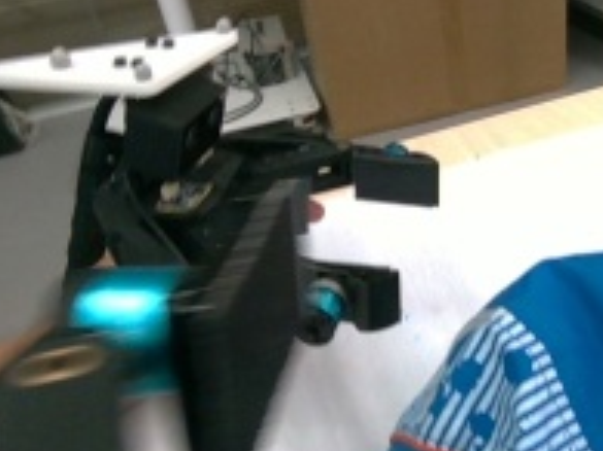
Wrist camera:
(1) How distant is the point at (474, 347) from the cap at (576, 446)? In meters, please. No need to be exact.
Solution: I'd say 0.04m.
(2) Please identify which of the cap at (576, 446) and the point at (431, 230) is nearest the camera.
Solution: The closer one is the cap at (576, 446).
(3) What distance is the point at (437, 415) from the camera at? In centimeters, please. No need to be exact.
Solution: The depth is 20cm.
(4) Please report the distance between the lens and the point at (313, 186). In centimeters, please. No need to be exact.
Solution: The depth is 30cm.
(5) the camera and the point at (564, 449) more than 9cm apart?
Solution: Yes.
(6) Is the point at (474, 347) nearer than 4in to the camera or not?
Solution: No.
